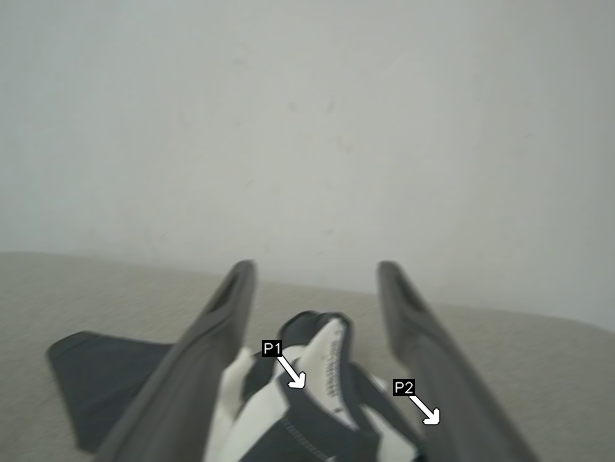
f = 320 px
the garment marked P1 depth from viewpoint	18.9 cm
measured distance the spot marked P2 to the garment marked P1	14.1 cm
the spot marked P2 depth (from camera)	6.2 cm
